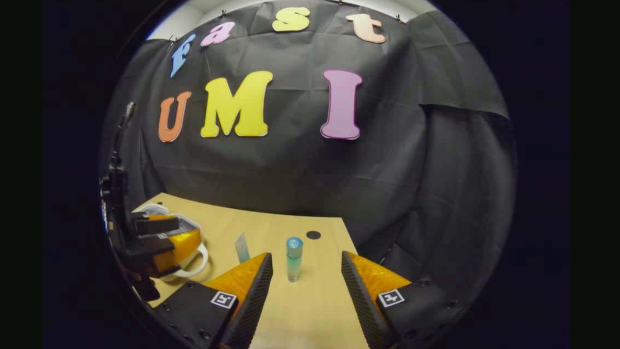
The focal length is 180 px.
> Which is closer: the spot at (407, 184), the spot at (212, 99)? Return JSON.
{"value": "spot at (212, 99)"}
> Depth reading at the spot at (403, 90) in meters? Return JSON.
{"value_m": 0.691}
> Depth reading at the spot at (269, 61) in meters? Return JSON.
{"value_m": 0.645}
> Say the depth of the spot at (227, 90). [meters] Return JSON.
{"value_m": 0.672}
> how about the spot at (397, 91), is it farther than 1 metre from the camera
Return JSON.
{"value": false}
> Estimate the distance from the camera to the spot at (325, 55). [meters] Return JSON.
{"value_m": 0.636}
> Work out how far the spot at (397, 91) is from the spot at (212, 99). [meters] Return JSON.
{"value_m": 0.848}
